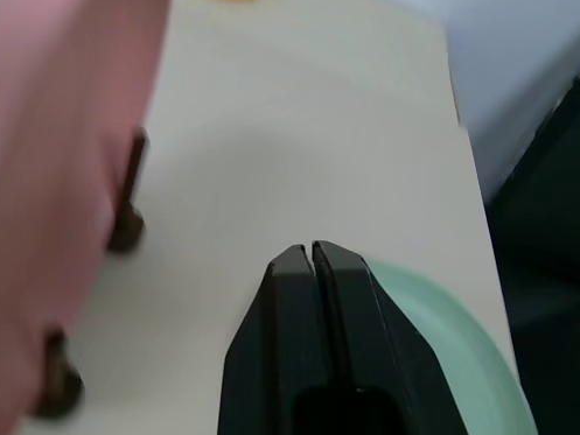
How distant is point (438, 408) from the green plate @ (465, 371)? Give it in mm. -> 294
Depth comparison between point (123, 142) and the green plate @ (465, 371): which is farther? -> green plate @ (465, 371)
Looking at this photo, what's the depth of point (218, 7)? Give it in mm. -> 447
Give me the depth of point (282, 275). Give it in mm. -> 78
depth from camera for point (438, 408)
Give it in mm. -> 61
